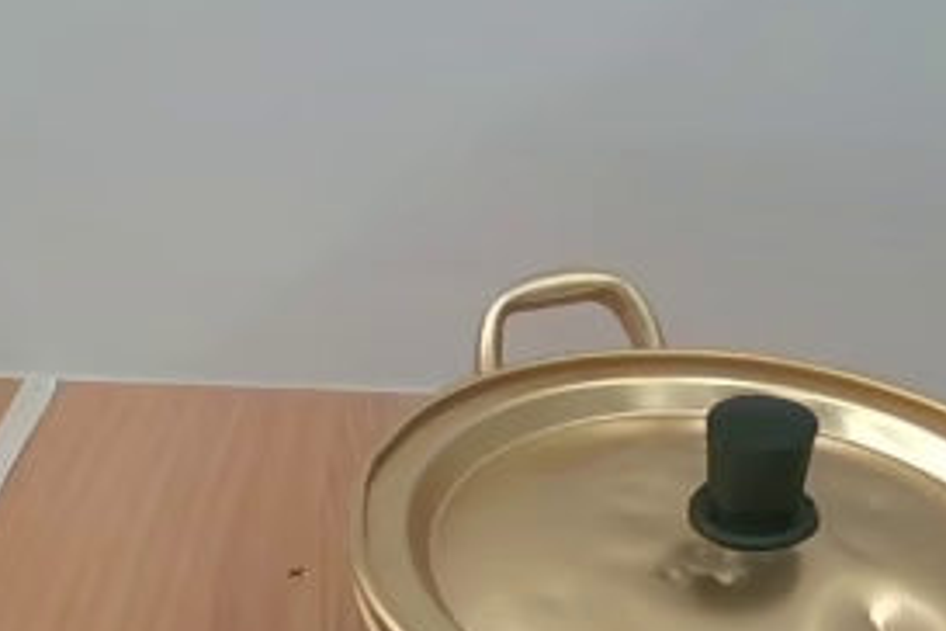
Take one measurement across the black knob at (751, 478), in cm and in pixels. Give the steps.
True span ≈ 3.3 cm
Edges: (751, 393), (751, 552)
Apparent span = 552 - 393 = 159 px
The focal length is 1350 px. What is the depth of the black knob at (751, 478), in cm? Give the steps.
Depth = focal length × true span / apparent span = 1350 × 3.3 / 159 = 28.0 cm
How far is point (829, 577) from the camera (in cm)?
27.1
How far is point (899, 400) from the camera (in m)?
0.344
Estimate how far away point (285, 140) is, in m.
0.446
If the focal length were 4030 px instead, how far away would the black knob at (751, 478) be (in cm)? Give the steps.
Depth = focal length × true span / apparent span = 4030 × 3.3 / 159 = 83.6 cm
